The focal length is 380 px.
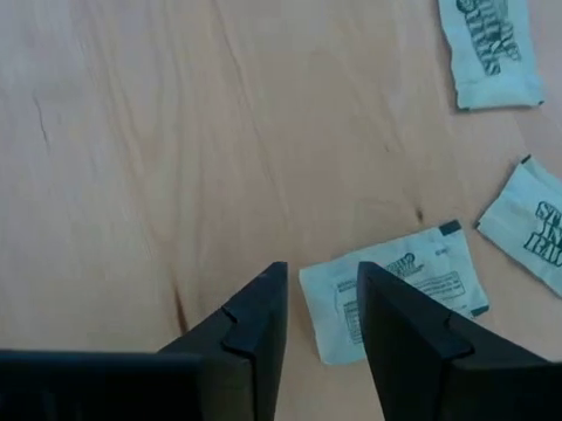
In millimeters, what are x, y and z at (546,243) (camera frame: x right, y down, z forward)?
(99, 12, 141)

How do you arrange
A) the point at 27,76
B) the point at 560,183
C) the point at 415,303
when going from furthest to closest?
the point at 560,183
the point at 27,76
the point at 415,303

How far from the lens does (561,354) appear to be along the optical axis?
13.8 centimetres

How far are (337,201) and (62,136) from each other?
9.6 centimetres

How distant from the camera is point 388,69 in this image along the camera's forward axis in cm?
14.3

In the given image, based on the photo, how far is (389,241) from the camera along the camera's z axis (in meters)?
0.135

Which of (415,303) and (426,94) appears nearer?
(415,303)

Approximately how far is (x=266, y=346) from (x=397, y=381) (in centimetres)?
3.0

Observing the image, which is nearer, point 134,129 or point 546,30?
point 134,129

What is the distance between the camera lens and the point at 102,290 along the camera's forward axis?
12.0 cm

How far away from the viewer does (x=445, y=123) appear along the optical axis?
143 mm

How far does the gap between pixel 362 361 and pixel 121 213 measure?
0.095 meters

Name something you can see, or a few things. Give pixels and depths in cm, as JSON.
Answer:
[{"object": "packet", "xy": [438, 264], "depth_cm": 13.5}]

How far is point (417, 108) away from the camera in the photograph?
5.62 inches

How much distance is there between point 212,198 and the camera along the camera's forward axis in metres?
0.129

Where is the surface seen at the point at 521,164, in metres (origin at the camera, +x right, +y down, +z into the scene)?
(0.092, -0.018, 0.145)

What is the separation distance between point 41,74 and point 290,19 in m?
0.089

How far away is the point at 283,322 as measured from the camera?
94 mm
